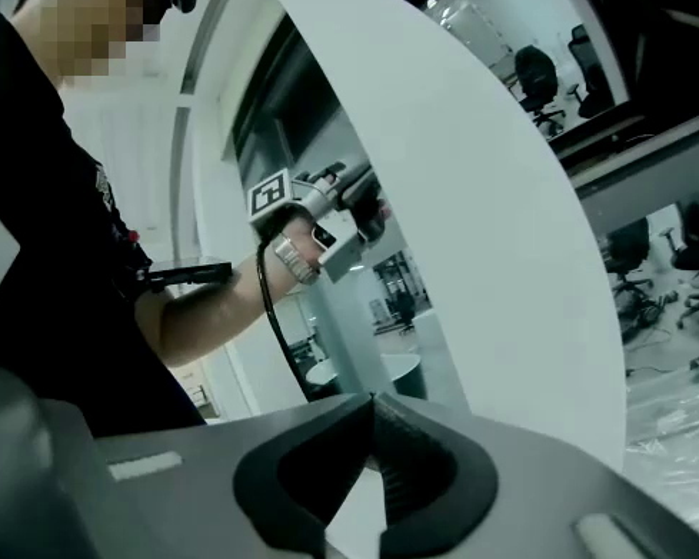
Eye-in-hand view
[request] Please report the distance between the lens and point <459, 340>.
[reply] 11.4 centimetres
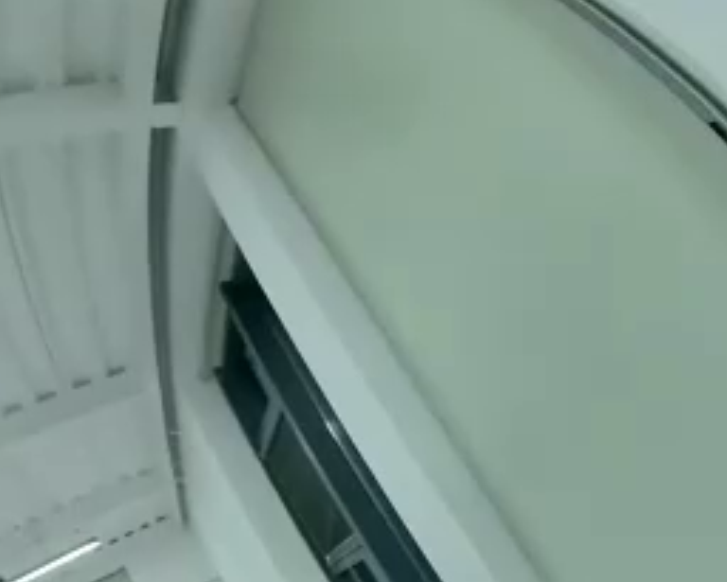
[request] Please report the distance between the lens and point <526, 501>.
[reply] 72.1 centimetres
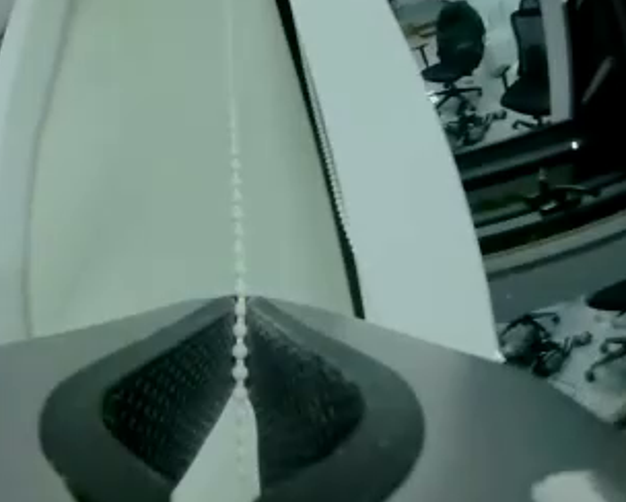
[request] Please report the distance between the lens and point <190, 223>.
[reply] 46.2 centimetres
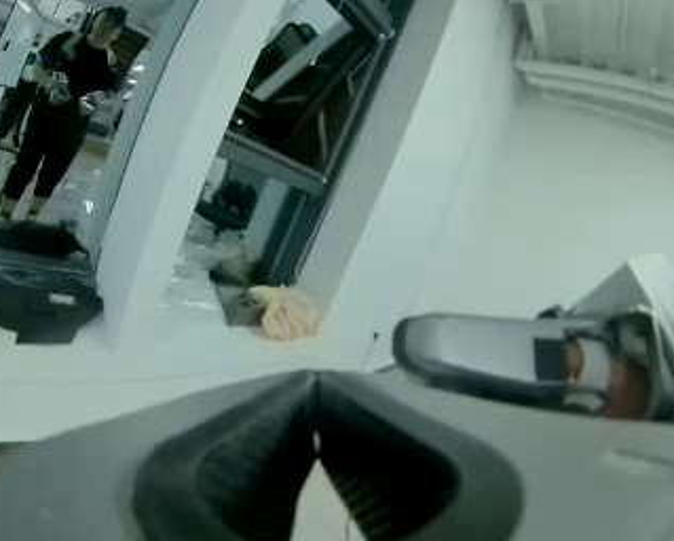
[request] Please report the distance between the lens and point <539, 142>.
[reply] 209.5 centimetres
